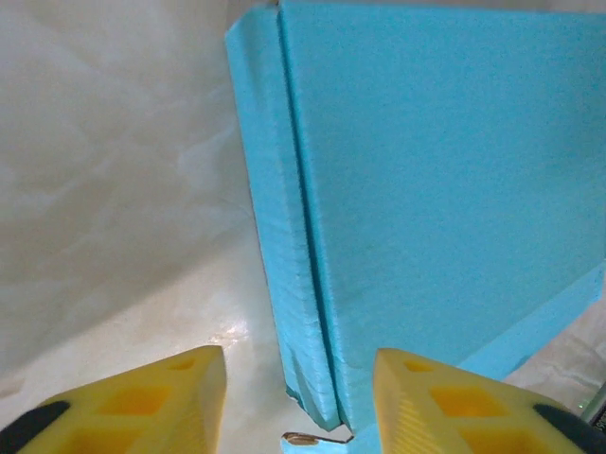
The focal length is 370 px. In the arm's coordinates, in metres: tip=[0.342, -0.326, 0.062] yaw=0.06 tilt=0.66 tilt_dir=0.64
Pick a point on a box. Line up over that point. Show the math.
Box: pixel (436, 189)
Where the gripper would land: (234, 317)
Gap right in the image ≈ 0.061 m
Gap up in the image ≈ 0.044 m
Image right, in the arm's axes = (cos(yaw), sin(yaw)) = (cos(0.06), sin(0.06)) = (0.998, 0.060)
Image up, in the arm's axes = (-sin(yaw), cos(yaw)) = (-0.060, 0.998)
Move = gap right * image right + gap up * image up = 0.061 * (0.998, 0.060) + 0.044 * (-0.060, 0.998) = (0.058, 0.048) m
New position = tip + move = (0.342, -0.326) + (0.058, 0.048) = (0.400, -0.278) m
Distance to move = sqrt(0.058^2 + 0.048^2) = 0.075 m
Lined up before moving (within 0.02 m)? 0.075 >= 0.02, so no
